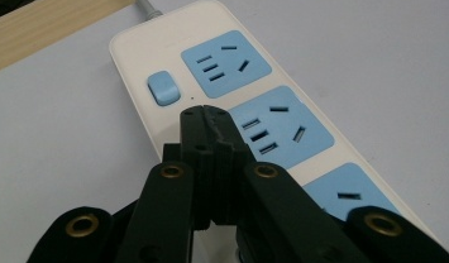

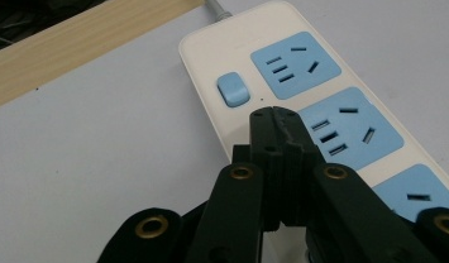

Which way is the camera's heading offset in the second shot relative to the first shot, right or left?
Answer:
Left
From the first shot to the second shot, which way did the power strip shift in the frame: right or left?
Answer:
Right
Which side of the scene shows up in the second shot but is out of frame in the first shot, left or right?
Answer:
Left
